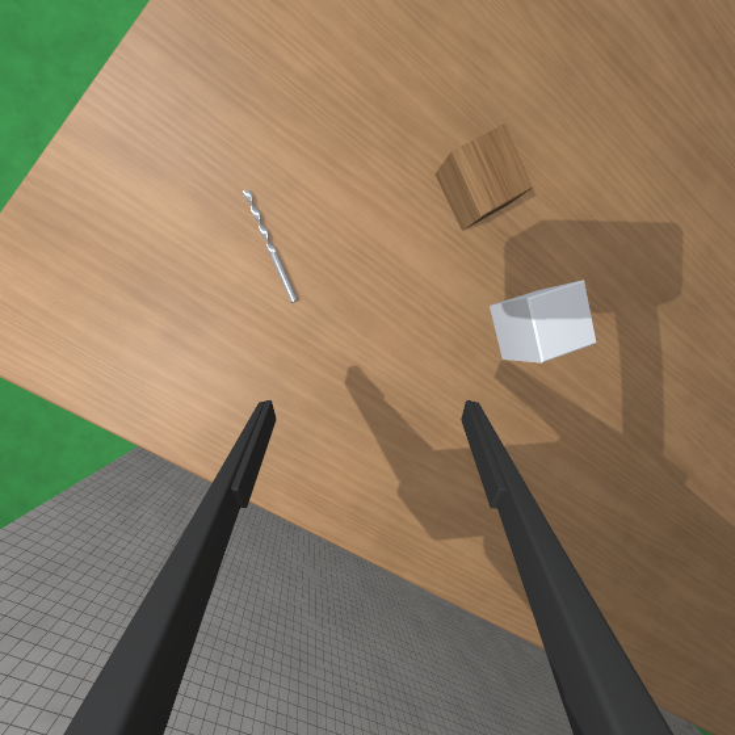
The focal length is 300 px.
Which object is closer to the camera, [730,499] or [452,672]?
[730,499]

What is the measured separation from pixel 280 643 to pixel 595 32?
696 mm

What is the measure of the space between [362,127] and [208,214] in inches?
4.12

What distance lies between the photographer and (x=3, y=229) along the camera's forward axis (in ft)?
0.502

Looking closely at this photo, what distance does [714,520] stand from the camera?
0.852 ft

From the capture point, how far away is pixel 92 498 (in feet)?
1.468

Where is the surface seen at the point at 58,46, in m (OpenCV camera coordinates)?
(-0.820, -0.852, 0.800)

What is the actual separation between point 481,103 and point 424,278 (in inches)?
4.60

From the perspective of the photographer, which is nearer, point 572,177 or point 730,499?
point 572,177

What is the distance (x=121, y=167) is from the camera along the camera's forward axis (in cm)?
16.0

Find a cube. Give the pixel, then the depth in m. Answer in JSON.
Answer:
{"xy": [544, 323], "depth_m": 0.170}

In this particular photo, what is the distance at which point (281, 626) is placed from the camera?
0.438m

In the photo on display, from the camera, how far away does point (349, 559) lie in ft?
2.265

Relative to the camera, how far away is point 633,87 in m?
0.211

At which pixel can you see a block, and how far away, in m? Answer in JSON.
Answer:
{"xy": [483, 176], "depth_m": 0.171}

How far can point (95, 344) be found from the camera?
165mm

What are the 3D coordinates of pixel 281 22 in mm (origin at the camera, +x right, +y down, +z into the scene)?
(-48, -192, 168)

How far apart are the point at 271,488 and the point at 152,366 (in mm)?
99

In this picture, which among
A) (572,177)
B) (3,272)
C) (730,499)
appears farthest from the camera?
(730,499)
